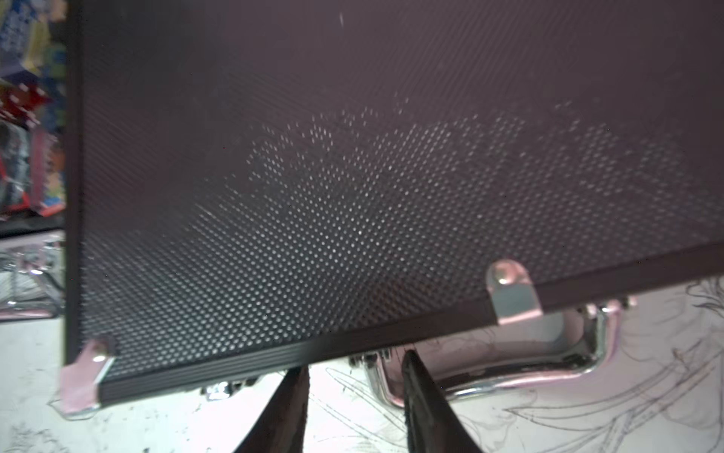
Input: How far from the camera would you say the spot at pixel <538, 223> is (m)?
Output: 0.08 m
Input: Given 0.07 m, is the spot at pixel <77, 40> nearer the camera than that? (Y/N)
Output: N
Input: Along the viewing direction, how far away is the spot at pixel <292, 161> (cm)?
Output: 9 cm
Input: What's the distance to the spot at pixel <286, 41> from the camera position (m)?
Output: 0.10 m
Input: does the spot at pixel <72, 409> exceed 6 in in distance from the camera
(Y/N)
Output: N
